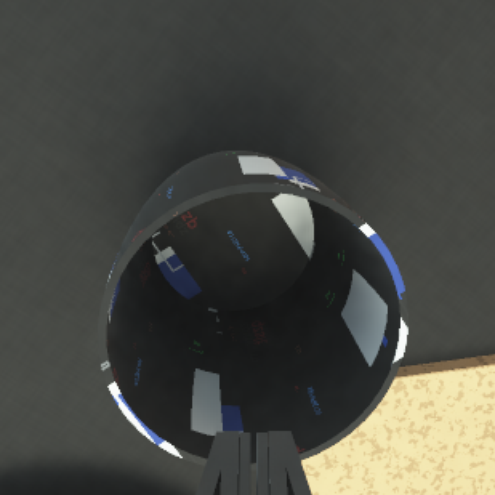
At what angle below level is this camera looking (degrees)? 70
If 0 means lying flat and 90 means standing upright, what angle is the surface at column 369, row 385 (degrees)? 89
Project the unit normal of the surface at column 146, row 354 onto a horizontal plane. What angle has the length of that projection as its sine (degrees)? 86
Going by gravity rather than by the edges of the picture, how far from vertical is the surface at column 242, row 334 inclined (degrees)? 9
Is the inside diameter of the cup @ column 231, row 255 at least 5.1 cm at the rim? Yes
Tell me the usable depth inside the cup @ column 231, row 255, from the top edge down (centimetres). 8.4
